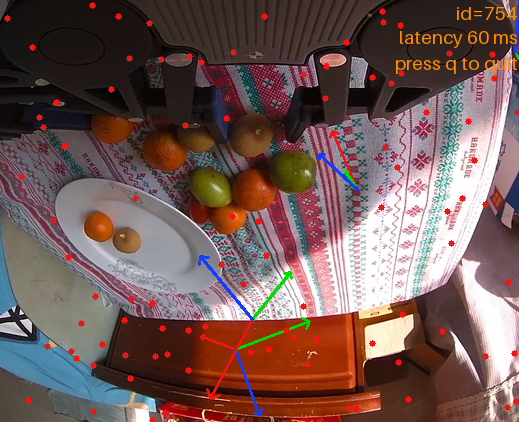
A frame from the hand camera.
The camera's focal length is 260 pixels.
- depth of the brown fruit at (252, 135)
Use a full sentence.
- From the viewpoint of this photo, the brown fruit at (252, 135) is 15.1 cm away.
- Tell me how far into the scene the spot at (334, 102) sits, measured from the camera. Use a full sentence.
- The spot at (334, 102) appears at a camera distance of 8.2 cm.
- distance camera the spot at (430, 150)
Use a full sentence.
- The distance from the camera to the spot at (430, 150) is 16.8 cm.
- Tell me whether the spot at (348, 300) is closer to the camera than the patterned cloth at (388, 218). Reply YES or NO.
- NO.
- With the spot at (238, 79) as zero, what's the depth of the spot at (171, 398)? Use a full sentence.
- The camera's distance to the spot at (171, 398) is greater than its distance to the spot at (238, 79) by 17.0 cm.
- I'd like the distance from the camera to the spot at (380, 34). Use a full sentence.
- In this image, the depth of the spot at (380, 34) is roughly 4.8 cm.
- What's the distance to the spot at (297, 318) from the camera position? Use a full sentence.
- Looking through the camera, the spot at (297, 318) is about 38.4 cm away.
